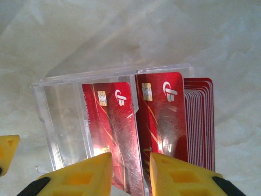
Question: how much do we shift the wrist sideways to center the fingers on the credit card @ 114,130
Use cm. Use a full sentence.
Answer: The lateral shift required before the jaws line up with the credit card @ 114,130 is 1.2 centimetres left.

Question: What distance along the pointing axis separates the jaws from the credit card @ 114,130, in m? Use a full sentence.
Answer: Projected onto the approach axis, the distance from the fingertips to the credit card @ 114,130 comes to 0.023 metres.

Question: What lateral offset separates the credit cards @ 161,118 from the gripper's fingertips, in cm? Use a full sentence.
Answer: Laterally, the credit cards @ 161,118 lies away from the gripper tips by 1.8 centimetres right.

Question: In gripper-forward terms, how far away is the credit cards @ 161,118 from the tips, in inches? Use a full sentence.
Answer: The approach-axis offset between the TCP and the credit cards @ 161,118 is 0.6 inches.

